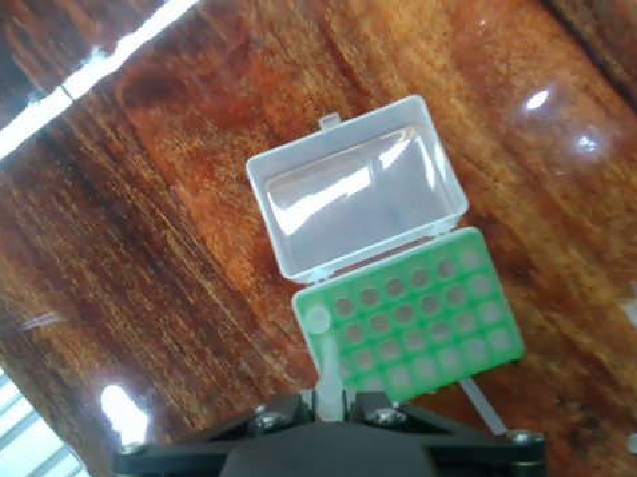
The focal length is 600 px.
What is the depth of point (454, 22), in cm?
49.5
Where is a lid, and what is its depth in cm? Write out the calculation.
Position in the image: (357, 187)
Endpoints: (265, 220), (443, 151)
Span in pixels = √((443 - 265)² + (220 - 151)²) = 191 px
Physical span ≈ 14.7 cm
Distance from the camera = focal length × physical span / span in pixels = 600 × 14.7 / 191 = 46.2 cm
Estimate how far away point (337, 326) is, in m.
0.361
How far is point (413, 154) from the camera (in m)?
0.480
